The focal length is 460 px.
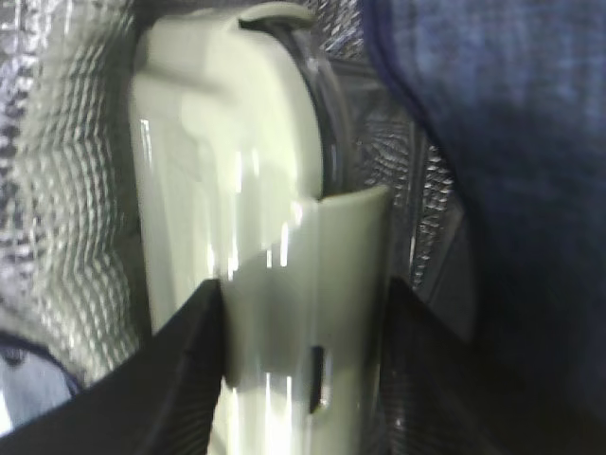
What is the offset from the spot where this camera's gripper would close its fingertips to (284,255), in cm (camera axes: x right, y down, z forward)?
(-0.3, -1.6, -2.7)

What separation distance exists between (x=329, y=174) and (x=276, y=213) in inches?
0.53

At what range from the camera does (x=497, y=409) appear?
0.066 m

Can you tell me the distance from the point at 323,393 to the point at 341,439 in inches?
0.60

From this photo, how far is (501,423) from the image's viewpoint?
62mm

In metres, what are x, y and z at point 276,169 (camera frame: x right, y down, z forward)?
(-0.006, -0.008, 0.091)

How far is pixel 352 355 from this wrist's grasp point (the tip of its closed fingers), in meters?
0.022

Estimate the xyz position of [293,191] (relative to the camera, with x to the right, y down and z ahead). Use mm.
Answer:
(-2, -4, 90)

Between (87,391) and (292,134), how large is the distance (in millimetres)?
55

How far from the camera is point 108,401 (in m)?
0.068

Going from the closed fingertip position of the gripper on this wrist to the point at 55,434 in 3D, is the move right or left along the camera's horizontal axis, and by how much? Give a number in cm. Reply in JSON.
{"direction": "left", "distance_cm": 3.0}

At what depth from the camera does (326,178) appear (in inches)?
3.65

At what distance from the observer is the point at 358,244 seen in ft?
0.309

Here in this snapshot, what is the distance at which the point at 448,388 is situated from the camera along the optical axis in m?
0.072

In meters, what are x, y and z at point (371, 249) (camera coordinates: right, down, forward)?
(0.014, 0.008, 0.097)

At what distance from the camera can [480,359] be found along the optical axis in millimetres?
81

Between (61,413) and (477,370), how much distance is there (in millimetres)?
64

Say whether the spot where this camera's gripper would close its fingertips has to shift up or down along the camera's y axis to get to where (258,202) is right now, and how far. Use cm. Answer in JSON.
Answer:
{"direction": "up", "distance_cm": 2.7}

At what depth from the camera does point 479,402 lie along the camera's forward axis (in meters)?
0.067

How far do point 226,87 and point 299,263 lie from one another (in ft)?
0.131

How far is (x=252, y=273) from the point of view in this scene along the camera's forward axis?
3.92 inches
